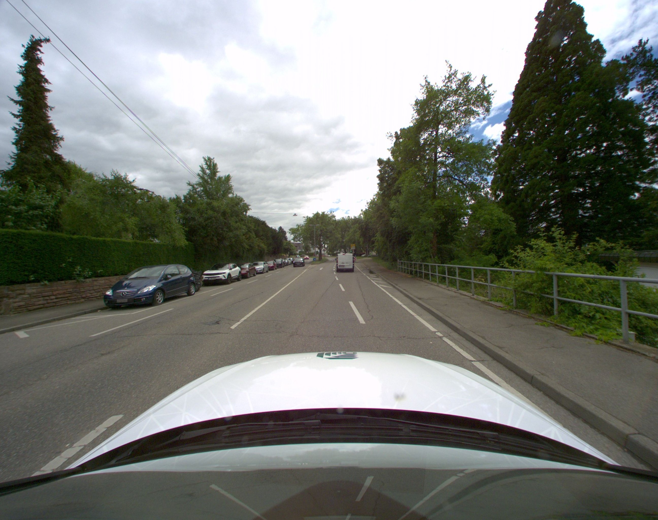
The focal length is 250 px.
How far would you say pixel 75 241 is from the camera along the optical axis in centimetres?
1005

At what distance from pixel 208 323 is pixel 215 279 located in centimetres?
1190

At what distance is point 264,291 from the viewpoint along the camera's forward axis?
39.8ft

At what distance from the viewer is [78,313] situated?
27.2ft

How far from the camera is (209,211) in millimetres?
19447

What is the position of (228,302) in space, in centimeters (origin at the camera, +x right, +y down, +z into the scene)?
(-392, 160, 917)

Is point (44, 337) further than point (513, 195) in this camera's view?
No

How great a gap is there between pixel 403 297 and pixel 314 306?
371 cm

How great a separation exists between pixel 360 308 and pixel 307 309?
161 centimetres

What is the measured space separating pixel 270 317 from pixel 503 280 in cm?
622

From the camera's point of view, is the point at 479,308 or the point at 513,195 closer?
the point at 479,308

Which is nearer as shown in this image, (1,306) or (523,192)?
(1,306)

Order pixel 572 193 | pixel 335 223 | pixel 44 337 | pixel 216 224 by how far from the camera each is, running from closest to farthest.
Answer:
1. pixel 44 337
2. pixel 216 224
3. pixel 572 193
4. pixel 335 223

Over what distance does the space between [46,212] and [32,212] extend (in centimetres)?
56

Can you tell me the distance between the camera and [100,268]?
1126cm

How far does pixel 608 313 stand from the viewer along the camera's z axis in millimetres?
4784

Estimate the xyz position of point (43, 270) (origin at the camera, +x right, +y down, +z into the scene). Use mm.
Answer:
(-10500, 407, 8899)

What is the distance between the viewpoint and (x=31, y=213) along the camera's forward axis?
9.32 metres

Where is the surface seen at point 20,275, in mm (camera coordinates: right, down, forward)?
(-10472, 553, 8236)

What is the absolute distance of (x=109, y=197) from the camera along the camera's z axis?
14455 mm

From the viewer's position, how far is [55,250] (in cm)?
929

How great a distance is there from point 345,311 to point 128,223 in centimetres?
1518

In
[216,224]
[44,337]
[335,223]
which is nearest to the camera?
[44,337]
